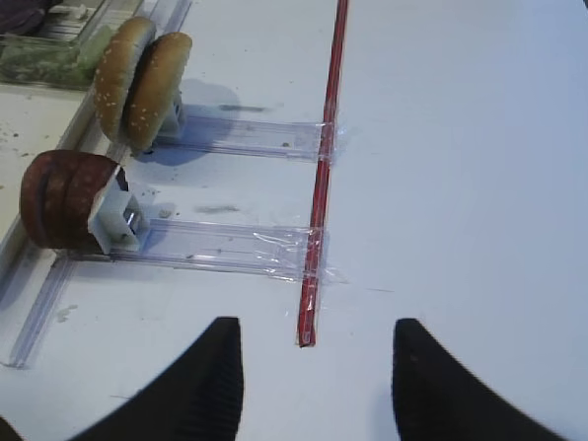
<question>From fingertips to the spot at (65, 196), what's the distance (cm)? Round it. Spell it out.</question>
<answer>Twenty centimetres</answer>
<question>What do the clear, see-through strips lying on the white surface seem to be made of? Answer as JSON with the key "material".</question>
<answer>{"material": "plastic"}</answer>
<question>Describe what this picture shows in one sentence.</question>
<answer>Two dark gripper fingers reach over a white surface with a long dark red strip and clear strips on it, while toy-like bun pieces and a round brown item sit at the left near a pale tray.</answer>
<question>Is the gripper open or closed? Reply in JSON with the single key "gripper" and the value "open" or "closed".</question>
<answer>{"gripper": "open"}</answer>
